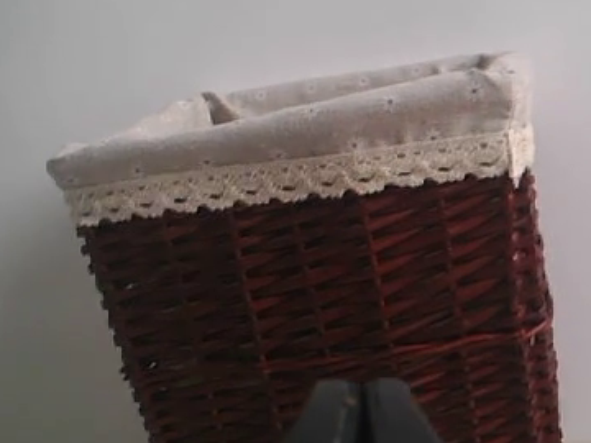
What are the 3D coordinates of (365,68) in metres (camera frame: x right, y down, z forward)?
(0.061, -0.134, 0.700)

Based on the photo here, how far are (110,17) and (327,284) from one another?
0.379 metres

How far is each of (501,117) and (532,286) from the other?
11.1cm

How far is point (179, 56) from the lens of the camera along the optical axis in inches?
29.22

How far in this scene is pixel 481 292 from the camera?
0.488 meters

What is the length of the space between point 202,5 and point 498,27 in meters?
0.259

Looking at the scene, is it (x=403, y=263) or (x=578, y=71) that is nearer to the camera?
(x=403, y=263)

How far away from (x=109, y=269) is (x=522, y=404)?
282mm

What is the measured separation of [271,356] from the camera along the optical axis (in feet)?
1.741

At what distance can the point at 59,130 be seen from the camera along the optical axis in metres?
0.795

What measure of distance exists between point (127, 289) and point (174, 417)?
0.312 feet

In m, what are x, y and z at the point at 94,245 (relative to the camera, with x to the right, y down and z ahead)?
(-0.132, 0.016, 0.545)

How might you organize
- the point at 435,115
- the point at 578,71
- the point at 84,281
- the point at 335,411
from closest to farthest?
1. the point at 335,411
2. the point at 435,115
3. the point at 578,71
4. the point at 84,281

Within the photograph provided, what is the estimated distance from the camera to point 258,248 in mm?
510

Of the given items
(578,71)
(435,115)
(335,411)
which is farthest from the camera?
(578,71)

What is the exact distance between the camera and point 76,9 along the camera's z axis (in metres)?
0.754

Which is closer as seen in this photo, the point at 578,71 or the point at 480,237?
the point at 480,237

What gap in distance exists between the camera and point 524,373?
496mm

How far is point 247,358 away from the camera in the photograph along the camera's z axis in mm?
535

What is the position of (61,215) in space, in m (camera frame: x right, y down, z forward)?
(-0.230, -0.006, 0.822)

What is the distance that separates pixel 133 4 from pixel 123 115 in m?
0.103

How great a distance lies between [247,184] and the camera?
0.496m

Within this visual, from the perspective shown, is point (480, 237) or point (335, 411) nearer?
point (335, 411)
